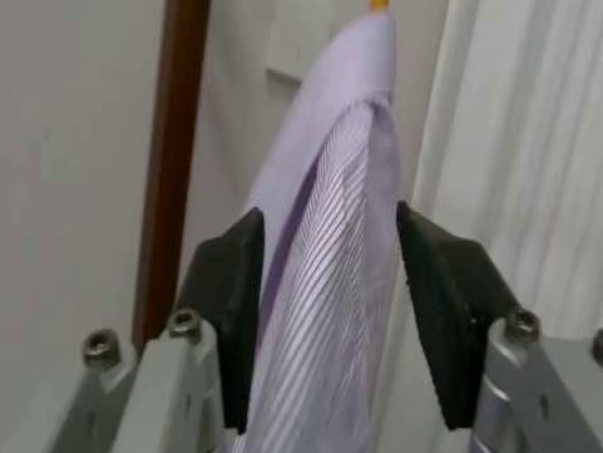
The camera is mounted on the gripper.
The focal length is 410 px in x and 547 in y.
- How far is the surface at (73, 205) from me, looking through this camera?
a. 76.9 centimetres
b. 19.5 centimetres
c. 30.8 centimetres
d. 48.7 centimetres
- d.
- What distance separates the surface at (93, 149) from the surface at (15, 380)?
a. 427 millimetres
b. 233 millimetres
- b.
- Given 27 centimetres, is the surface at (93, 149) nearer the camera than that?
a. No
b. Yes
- a.
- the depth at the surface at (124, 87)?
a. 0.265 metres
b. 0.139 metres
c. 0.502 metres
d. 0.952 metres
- c.
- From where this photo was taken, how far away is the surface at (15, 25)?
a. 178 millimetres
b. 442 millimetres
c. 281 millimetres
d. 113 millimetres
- b.
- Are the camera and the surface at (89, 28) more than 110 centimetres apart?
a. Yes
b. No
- b.
